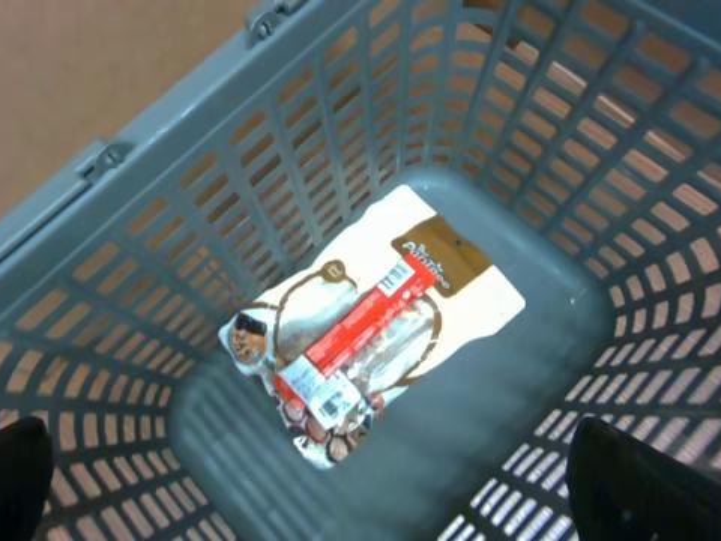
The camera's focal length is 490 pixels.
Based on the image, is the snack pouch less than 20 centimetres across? yes
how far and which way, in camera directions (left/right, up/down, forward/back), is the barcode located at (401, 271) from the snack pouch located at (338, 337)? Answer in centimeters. right 5.5 centimetres, up 5.3 centimetres and forward 2.1 centimetres
